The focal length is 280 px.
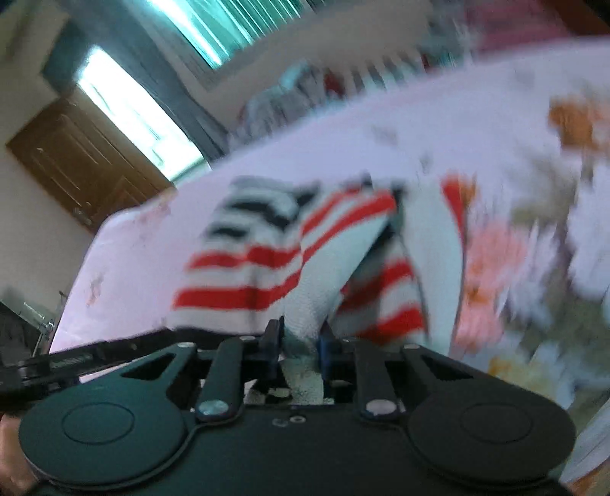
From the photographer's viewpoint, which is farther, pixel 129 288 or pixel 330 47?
pixel 330 47

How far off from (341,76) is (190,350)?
174.5cm

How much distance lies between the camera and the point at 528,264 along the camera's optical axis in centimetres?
15.4

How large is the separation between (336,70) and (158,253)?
5.081 feet

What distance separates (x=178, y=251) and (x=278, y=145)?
0.250m

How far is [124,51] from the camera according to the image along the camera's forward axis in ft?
3.949

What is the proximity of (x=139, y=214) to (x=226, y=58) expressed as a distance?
4.642ft

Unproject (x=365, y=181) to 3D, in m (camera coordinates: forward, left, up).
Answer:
(0.295, -0.070, 0.086)

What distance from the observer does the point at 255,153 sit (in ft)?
1.668

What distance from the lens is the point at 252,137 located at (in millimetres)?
1195

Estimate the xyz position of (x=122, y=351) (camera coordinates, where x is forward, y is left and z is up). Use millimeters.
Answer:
(165, 126, -65)

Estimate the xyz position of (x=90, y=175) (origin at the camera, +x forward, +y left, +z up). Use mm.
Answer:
(1833, 1782, 714)

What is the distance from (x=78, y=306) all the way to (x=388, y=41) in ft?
6.296

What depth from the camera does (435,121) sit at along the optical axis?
11.45 inches

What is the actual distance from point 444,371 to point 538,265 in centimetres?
14.9

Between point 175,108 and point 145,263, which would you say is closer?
point 145,263

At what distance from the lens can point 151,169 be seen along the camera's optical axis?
94.14 inches

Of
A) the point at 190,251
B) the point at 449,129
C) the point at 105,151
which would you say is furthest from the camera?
the point at 105,151

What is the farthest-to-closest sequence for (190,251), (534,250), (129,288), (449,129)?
(129,288) → (190,251) → (449,129) → (534,250)

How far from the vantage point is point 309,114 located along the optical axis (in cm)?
114.7

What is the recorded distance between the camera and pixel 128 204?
214.7 centimetres

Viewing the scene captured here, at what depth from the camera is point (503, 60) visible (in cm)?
27.9

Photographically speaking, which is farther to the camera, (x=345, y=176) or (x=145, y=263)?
(x=145, y=263)
